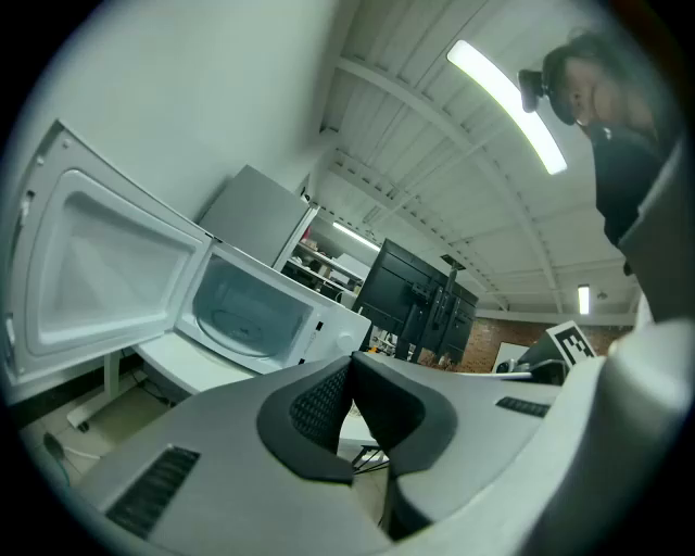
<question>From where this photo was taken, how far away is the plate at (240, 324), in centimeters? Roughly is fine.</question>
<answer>46 centimeters</answer>
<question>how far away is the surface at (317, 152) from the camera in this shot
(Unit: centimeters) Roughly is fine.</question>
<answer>157 centimeters</answer>
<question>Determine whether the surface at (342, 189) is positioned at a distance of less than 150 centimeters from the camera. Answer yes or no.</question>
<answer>no</answer>
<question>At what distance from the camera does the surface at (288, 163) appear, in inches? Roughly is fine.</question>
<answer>55 inches</answer>
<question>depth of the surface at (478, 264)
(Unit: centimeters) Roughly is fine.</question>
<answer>275 centimeters</answer>
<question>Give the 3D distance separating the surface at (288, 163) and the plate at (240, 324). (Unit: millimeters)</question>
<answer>1610 millimeters</answer>
